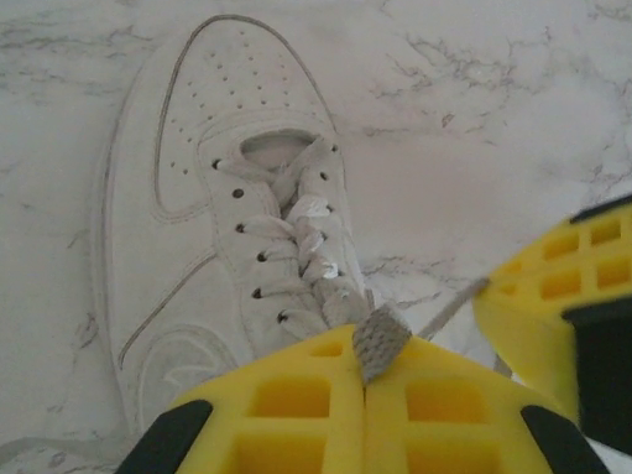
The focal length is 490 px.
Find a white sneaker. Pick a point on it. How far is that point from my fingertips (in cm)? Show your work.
Where the fingertips would meet: at (366, 353), depth ~ 9.5 cm
White sneaker: at (224, 254), depth ~ 15.2 cm
Ahead = object depth - fingertip depth = 15.2 - 9.5 = 5.7 cm
Right of the fingertips ~ -4.4 cm
Down from the fingertips ~ -1.3 cm
Distance = sqrt(ahead**2 + right**2 + down**2) = sqrt(5.7**2 + (-4.4)**2 + (-1.3)**2) = 7.3 cm
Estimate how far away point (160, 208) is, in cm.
16.7
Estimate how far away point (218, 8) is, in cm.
26.6
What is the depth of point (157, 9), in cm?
25.0
